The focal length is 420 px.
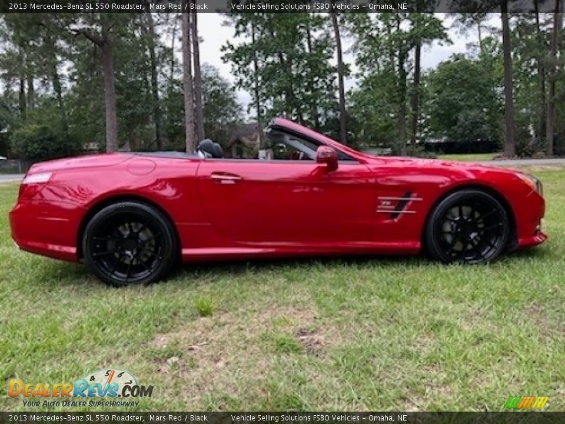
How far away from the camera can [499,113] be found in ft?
127

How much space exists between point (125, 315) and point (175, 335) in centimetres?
40

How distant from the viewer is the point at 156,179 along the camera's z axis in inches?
114

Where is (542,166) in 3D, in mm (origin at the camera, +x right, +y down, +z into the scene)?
(9558, -1656, 15328)

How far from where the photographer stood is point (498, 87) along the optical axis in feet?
132

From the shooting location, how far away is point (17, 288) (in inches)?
115

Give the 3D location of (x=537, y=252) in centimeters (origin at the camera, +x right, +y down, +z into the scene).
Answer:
(211, 33, 345)

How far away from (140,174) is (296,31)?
2509 centimetres

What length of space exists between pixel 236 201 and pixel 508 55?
20.8m

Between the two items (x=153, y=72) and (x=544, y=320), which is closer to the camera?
(x=544, y=320)

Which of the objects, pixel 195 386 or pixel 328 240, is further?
pixel 328 240

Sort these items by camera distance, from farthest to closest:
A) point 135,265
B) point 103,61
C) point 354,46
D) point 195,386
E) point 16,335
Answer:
point 354,46 > point 103,61 > point 135,265 > point 16,335 > point 195,386

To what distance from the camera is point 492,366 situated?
1757mm

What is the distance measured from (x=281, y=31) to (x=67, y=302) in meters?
25.7

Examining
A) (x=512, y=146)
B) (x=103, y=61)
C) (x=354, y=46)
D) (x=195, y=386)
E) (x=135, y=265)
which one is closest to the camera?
(x=195, y=386)

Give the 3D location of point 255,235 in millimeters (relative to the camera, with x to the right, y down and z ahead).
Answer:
(-198, 172, 3008)

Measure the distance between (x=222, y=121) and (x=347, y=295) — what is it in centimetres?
2918

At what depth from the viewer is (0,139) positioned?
115 feet

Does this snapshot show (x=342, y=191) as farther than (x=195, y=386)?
Yes

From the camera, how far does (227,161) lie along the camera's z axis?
304cm

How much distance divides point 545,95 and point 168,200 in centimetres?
2902

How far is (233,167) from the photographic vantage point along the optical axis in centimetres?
299

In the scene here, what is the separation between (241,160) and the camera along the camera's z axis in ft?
10.1
